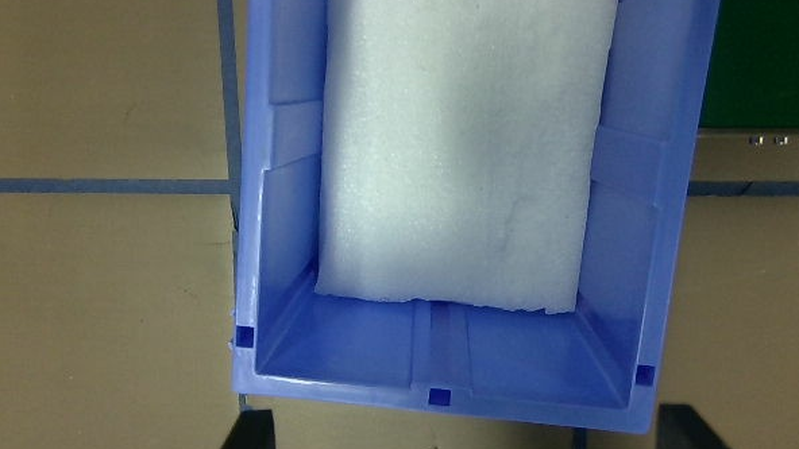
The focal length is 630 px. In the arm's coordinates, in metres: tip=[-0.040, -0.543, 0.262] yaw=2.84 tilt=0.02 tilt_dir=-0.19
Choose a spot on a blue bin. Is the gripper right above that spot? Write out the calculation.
Blue bin: pixel (581, 368)
Where the gripper would land: (443, 247)
Error right in the image: about 0.072 m
Error up in the image: about -0.056 m
Image right, in the arm's axes = (cos(yaw), sin(yaw)) = (cos(2.84), sin(2.84)) = (-0.955, 0.297)
Image up, in the arm's axes = (-sin(yaw), cos(yaw)) = (-0.297, -0.955)
Move = error right * image right + error up * image up = 0.072 * (-0.955, 0.297) + (-0.056) * (-0.297, -0.955) = (-0.052, 0.075) m
Goal = tip + move = (-0.040, -0.543) + (-0.052, 0.075) = (-0.092, -0.468) m
Distance to move = sqrt((-0.052)^2 + 0.075^2) = 0.091 m
Lined up (within 0.02 m)? 0.091 >= 0.02, so no
